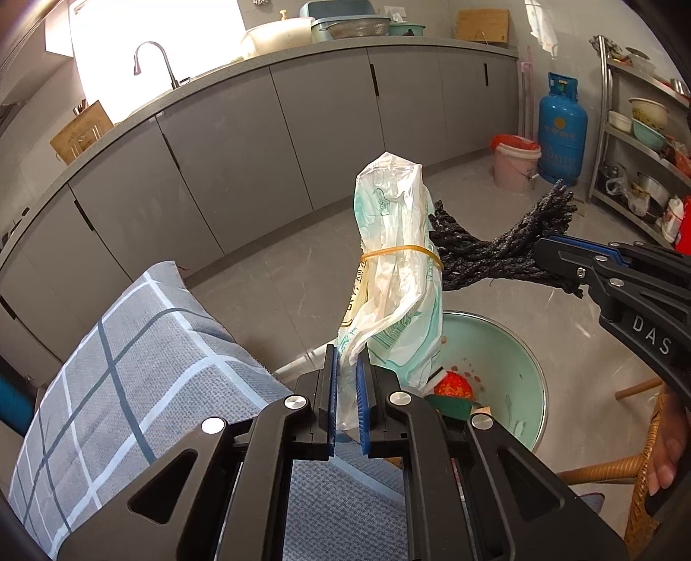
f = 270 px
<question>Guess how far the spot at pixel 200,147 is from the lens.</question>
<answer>Around 74.3 centimetres.</answer>
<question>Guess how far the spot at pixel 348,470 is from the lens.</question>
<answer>Around 12.5 centimetres.</answer>
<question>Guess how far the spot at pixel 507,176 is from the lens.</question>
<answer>Around 105.7 centimetres.</answer>
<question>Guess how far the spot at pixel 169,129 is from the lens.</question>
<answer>Around 64.4 centimetres.</answer>
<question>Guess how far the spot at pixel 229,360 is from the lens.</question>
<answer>Around 20.1 centimetres.</answer>
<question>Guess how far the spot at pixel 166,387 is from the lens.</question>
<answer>Around 17.5 centimetres.</answer>
